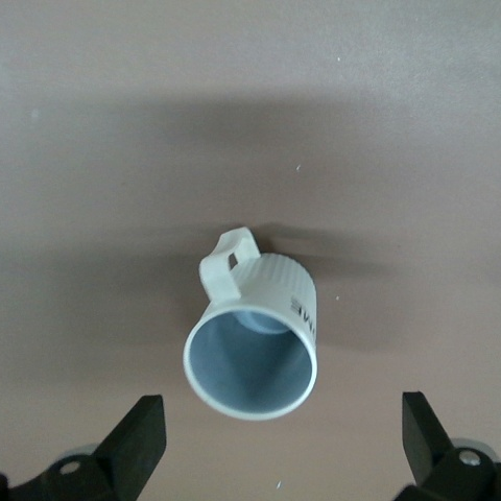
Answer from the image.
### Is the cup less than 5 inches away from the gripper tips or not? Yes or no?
No

